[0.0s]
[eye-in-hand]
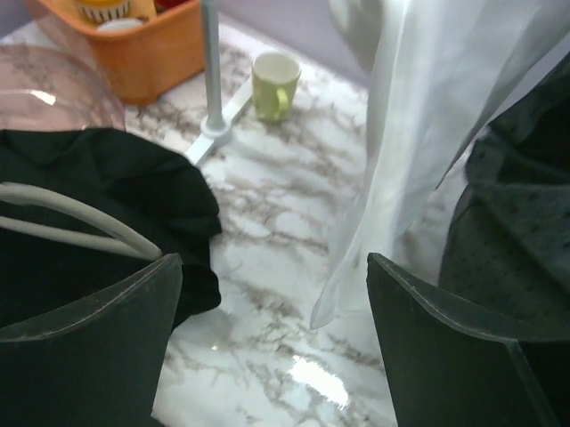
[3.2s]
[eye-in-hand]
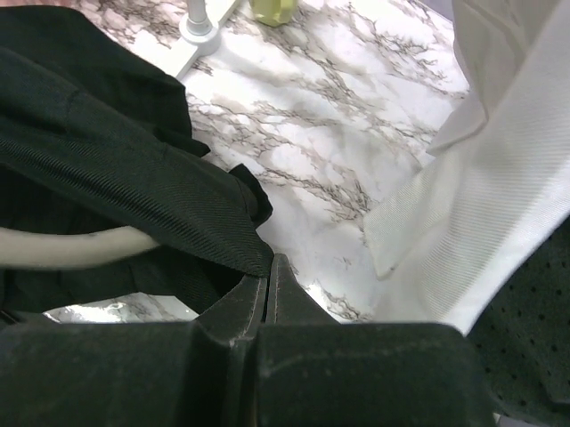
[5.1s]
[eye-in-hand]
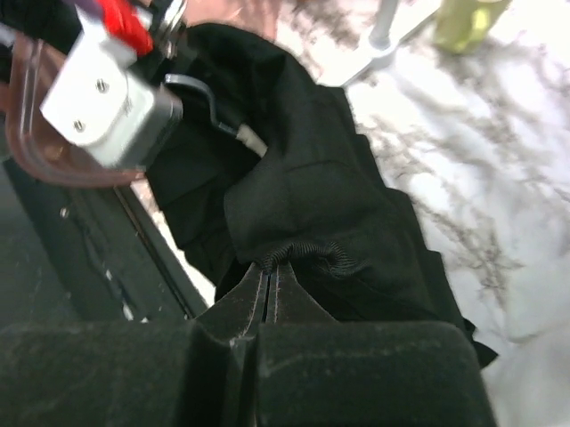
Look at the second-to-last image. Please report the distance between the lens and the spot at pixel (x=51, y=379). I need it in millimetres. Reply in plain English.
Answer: 31 mm from the camera.
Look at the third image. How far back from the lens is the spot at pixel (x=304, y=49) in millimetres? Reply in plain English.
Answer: 544 mm or so.
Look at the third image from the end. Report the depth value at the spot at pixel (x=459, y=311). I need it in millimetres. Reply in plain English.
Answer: About 83 mm from the camera.
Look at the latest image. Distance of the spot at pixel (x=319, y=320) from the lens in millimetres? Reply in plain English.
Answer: Somewhere near 79 mm.
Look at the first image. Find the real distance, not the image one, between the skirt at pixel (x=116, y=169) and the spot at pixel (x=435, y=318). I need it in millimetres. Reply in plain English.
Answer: roughly 446 mm
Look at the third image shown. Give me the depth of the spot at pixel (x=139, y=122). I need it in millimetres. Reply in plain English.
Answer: 143 mm, roughly.
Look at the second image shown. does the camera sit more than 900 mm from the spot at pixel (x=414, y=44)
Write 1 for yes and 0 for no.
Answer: 0
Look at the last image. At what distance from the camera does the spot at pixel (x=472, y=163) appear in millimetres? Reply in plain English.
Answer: Roughly 482 mm from the viewpoint.
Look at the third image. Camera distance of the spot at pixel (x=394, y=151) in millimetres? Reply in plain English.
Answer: The spot at pixel (x=394, y=151) sits about 494 mm away.
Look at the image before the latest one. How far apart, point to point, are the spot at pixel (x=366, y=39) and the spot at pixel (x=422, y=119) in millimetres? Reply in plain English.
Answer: That's roughly 159 mm.
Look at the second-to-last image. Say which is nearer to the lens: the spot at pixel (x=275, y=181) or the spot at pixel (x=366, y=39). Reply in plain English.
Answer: The spot at pixel (x=275, y=181) is nearer.
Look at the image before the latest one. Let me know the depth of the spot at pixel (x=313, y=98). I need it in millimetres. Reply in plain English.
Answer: I'd estimate 517 mm.
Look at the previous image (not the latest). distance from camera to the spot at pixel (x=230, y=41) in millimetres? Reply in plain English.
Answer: About 522 mm from the camera.
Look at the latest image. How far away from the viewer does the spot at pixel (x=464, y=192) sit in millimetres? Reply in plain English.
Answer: The depth is 473 mm.
